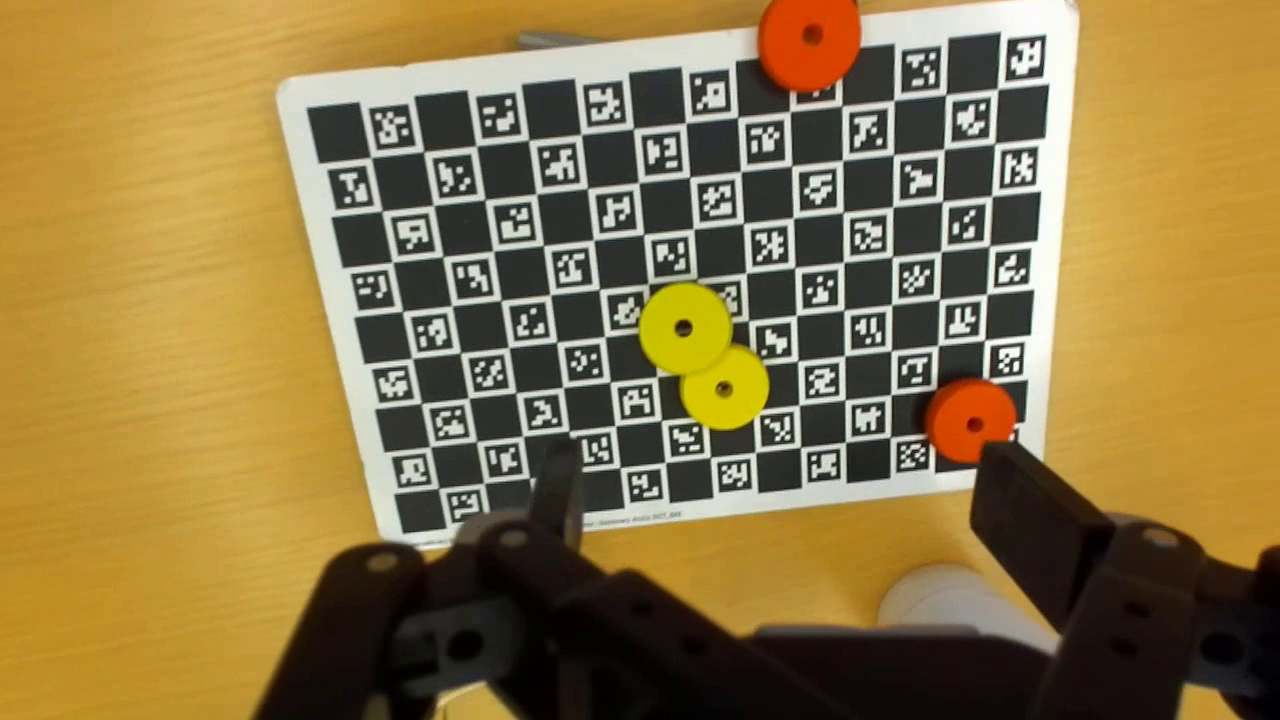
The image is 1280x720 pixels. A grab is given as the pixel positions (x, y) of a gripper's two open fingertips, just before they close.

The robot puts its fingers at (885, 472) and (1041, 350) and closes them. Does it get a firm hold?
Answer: Yes

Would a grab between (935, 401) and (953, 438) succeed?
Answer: No

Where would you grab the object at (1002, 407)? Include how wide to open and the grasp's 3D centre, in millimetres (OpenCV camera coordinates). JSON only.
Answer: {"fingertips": [[924, 486], [993, 334]], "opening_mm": 74, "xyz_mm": [137, 21, 319]}

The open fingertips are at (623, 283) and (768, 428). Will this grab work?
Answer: Yes

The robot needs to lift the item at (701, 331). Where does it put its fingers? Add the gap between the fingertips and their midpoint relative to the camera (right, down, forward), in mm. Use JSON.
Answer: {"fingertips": [[646, 390], [762, 316]], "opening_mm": 57, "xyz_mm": [25, -5, 304]}

